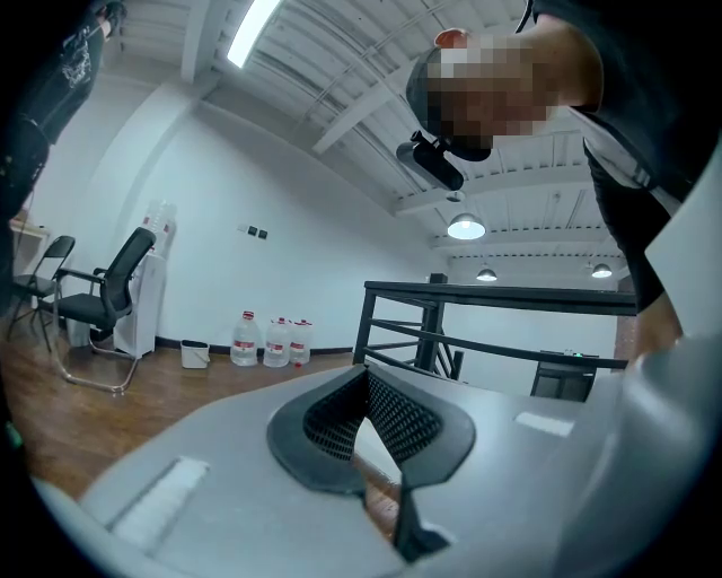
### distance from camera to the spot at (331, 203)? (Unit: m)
About 1.99m

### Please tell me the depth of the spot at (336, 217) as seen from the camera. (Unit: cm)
About 206cm

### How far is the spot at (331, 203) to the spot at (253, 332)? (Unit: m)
About 1.68m

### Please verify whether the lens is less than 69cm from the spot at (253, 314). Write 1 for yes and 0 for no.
0

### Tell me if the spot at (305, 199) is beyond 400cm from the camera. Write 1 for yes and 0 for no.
0

